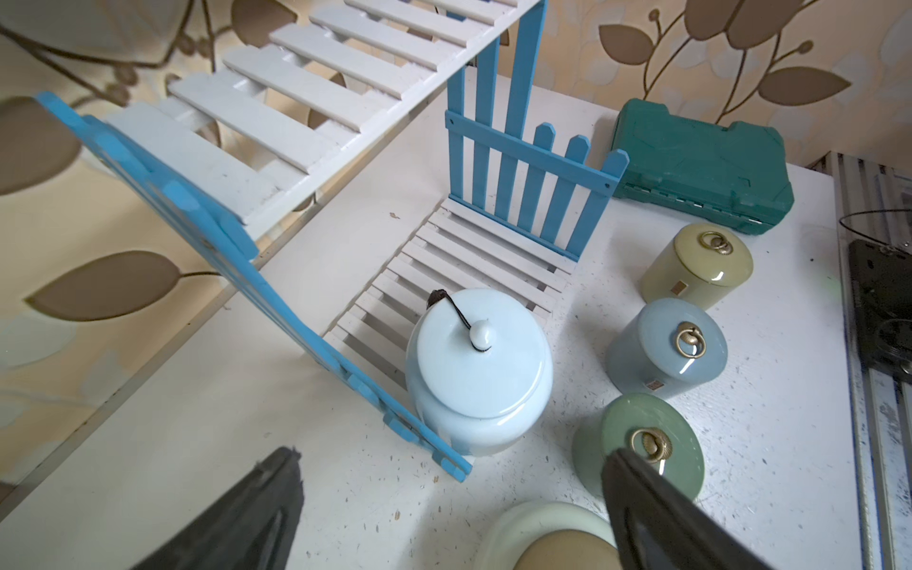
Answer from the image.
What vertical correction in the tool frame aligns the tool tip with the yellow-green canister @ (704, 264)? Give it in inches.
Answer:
The gripper's vertical error to the yellow-green canister @ (704, 264), expressed in its own frame, is 1.9 in down.
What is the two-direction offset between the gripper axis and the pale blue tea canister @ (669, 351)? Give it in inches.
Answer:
Aligning the claw with the pale blue tea canister @ (669, 351) in the end effector's frame takes 7.6 in right and 3.7 in down.
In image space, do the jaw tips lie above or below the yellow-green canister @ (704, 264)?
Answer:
The jaw tips appear below the yellow-green canister @ (704, 264) in the frame.
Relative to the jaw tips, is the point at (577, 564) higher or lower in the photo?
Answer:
In the photo, the point at (577, 564) appears lower than the jaw tips.
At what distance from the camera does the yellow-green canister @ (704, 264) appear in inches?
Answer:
Around 13.3 in.
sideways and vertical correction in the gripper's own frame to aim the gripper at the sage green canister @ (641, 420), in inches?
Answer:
The alignment correction needed for the sage green canister @ (641, 420) in the tool frame is 5.9 in right and 4.7 in down.
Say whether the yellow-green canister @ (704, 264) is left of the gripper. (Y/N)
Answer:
N
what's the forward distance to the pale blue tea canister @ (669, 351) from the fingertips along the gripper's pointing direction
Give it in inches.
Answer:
Something like 6.6 in.
